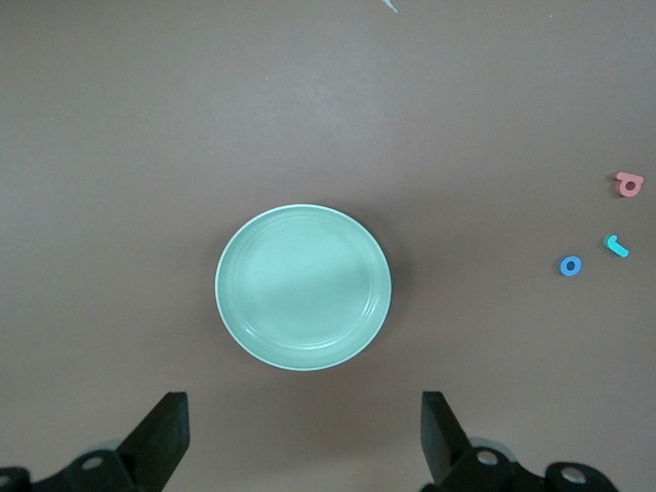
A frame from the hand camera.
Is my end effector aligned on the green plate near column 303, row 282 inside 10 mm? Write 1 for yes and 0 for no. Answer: 0
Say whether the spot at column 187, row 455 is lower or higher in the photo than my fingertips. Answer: lower
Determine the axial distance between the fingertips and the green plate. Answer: around 305 mm
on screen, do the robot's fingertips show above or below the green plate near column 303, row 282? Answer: below
